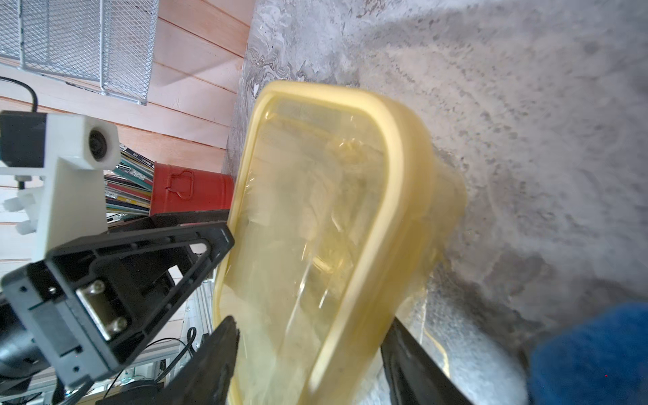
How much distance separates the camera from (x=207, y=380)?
7.0 centimetres

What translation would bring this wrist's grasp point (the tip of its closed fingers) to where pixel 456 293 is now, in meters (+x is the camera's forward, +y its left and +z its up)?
(0.010, -0.067, 0.010)

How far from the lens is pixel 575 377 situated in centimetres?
5.7

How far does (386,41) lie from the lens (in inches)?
5.87

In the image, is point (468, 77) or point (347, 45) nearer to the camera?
point (468, 77)

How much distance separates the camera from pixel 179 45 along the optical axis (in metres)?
0.403

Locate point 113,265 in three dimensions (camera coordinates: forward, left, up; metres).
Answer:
(0.112, 0.097, -0.031)

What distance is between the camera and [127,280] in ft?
0.370

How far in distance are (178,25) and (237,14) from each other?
107mm

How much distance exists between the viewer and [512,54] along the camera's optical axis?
0.095 m

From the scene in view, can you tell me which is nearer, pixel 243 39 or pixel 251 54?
pixel 251 54

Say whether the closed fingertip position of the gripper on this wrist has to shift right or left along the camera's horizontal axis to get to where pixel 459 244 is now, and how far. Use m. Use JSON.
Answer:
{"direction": "right", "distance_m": 0.069}

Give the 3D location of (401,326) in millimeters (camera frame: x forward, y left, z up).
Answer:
(81, -33, -42)

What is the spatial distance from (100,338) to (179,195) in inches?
9.73

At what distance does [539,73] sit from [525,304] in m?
0.083

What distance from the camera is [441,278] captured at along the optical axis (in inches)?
4.36

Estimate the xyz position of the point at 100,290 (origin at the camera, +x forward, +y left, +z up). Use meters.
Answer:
(0.106, 0.099, -0.040)

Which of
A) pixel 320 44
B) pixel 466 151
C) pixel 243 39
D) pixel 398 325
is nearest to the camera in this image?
pixel 398 325

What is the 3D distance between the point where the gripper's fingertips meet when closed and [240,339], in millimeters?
74

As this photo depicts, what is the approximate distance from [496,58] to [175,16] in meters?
0.483

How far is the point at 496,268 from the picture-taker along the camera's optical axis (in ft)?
0.308

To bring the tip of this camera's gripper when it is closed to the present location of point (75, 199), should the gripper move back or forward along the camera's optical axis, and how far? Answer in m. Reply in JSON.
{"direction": "forward", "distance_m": 0.029}

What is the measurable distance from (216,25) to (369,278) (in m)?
0.512

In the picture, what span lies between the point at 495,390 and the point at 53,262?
0.195 m

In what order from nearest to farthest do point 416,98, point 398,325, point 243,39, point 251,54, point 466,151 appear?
point 398,325, point 466,151, point 416,98, point 251,54, point 243,39

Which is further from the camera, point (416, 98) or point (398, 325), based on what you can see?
point (416, 98)

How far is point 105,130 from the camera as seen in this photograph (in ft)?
0.457
